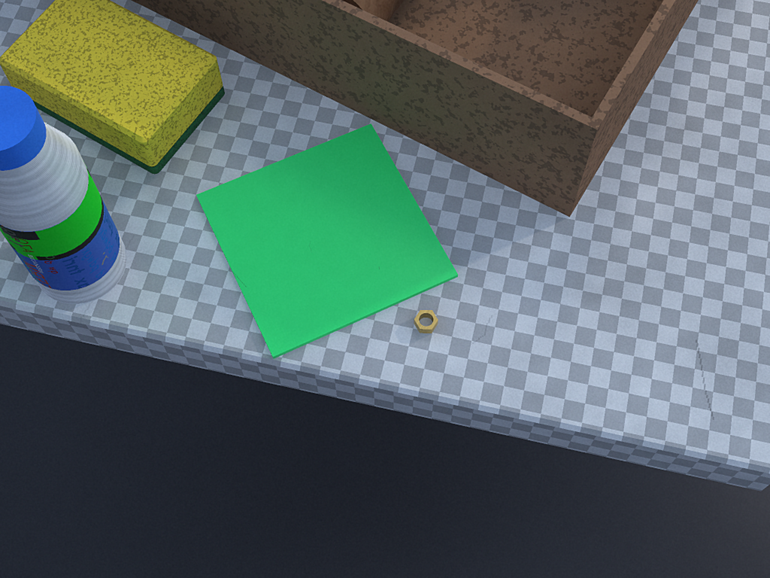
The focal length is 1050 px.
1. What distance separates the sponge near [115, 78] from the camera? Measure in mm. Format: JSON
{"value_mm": 510}
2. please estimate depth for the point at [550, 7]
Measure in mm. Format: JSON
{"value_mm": 563}
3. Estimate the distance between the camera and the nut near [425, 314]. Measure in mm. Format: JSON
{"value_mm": 486}
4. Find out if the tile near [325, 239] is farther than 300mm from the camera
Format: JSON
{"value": true}
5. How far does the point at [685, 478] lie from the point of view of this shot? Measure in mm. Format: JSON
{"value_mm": 1208}
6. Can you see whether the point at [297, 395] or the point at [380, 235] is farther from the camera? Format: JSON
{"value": "point at [297, 395]"}
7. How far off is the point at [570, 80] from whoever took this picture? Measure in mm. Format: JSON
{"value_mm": 543}
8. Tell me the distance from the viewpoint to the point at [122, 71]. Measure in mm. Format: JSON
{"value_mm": 512}
